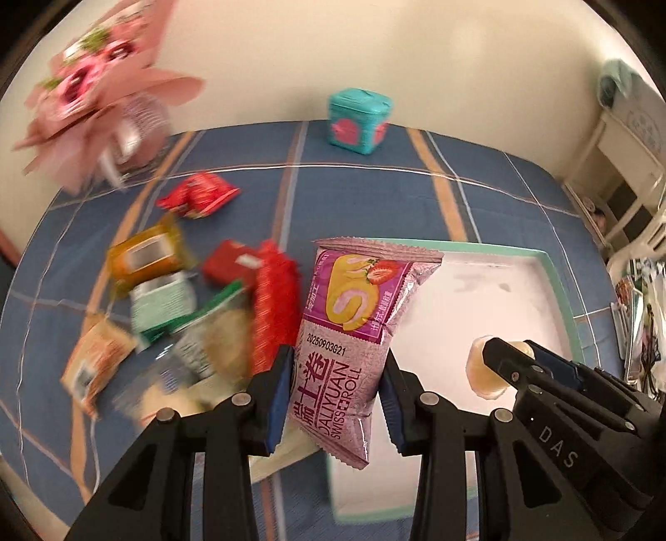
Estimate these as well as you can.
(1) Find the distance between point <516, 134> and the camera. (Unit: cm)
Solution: Close to 38.4cm.
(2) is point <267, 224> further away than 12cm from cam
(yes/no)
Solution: yes
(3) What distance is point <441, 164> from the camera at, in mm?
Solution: Its depth is about 352mm.
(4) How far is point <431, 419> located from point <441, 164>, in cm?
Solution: 39.8cm
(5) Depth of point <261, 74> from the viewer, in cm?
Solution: It's 31.7cm away.
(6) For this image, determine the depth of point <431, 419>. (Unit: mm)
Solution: 68mm from the camera.
